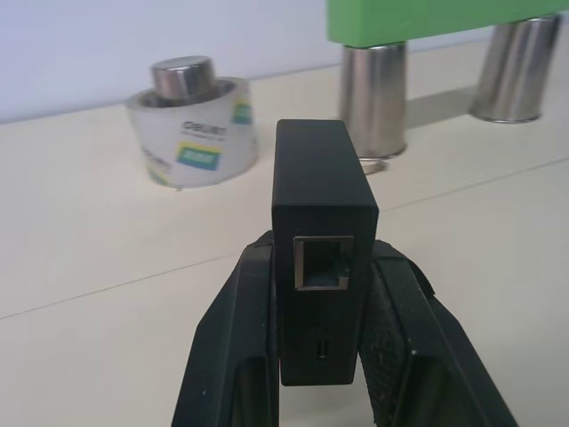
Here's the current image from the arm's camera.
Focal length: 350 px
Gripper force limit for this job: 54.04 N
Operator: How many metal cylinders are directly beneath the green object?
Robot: Two cylinders.
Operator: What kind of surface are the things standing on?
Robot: They are standing on a pale, smooth surface with thin seam lines across it.
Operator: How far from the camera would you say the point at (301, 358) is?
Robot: 3.3 inches
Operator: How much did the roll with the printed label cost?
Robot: I can't tell from the photo what the roll cost.
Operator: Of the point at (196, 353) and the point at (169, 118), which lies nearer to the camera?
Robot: The point at (196, 353)
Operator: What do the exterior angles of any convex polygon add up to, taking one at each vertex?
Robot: They always add up to 360 degrees.
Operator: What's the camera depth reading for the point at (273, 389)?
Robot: 2.5 inches
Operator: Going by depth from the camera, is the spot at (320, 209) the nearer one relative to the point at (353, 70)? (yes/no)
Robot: Yes
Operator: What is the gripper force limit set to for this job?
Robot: It is set to 54.04 N.
